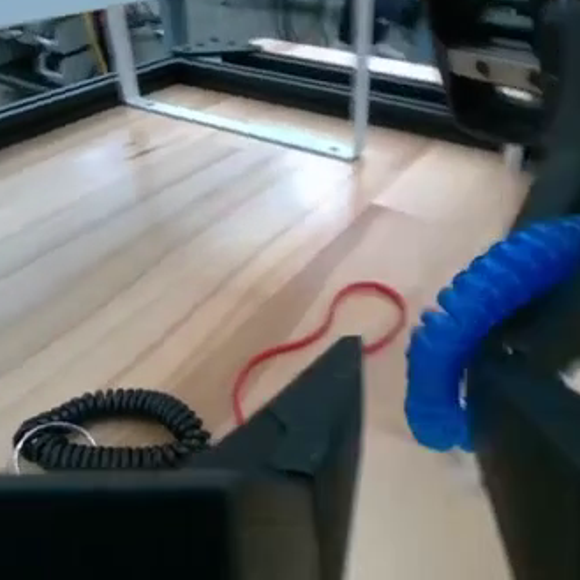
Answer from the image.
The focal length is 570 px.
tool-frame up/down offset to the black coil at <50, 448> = down by 5.6 cm
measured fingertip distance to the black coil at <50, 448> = 13.0 cm
